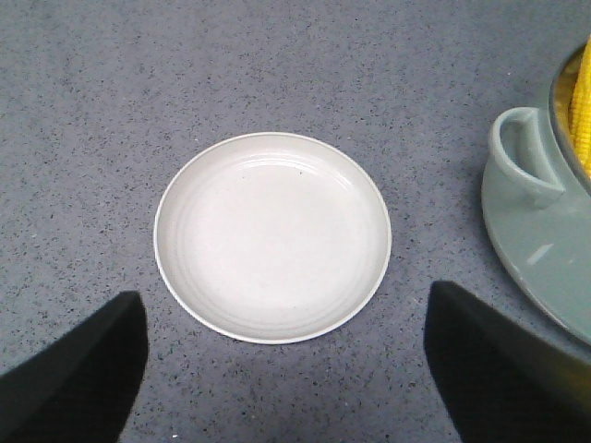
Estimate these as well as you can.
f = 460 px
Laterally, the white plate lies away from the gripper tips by 0.6 cm left.
